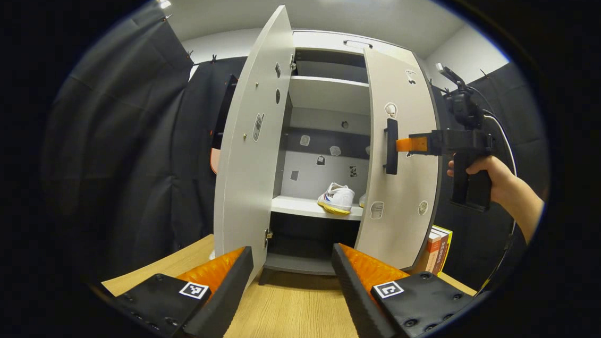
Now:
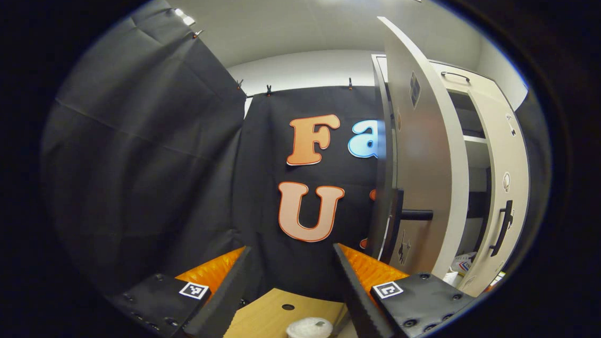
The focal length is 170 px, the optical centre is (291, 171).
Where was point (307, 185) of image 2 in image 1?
hidden
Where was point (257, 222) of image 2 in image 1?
[193, 170]
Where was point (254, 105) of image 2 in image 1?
[198, 71]
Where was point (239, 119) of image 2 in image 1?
[184, 81]
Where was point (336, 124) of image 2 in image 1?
hidden
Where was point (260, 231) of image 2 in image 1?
[195, 179]
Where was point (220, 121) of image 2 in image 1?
[168, 84]
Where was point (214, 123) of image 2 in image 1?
[163, 85]
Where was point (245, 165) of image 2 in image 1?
[184, 119]
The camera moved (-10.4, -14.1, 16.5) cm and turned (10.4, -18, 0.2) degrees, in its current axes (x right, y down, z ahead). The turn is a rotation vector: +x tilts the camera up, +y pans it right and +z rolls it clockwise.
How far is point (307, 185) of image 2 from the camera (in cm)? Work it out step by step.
In image 1: hidden, so can't triangulate
Depth: about 80.1 cm
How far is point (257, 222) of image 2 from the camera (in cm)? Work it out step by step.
In image 1: (193, 170)
Lens distortion: too large to triangulate
Depth: about 86.0 cm
